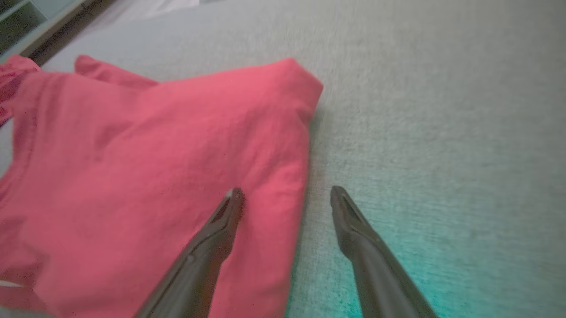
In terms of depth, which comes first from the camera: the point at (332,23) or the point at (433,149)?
point at (433,149)
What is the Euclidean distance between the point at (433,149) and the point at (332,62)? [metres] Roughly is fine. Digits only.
0.09
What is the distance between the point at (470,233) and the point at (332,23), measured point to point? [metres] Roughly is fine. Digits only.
0.18
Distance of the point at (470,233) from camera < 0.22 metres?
yes
